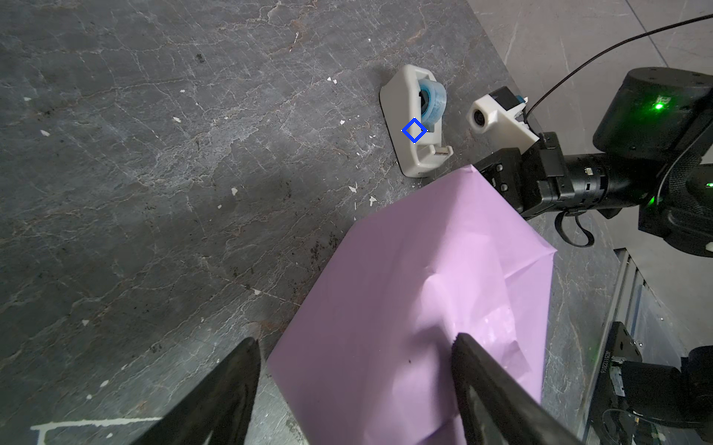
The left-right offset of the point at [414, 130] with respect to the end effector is 7.0 cm right.
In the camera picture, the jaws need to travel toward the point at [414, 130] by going up.
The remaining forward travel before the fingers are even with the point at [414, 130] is 22.9 cm.
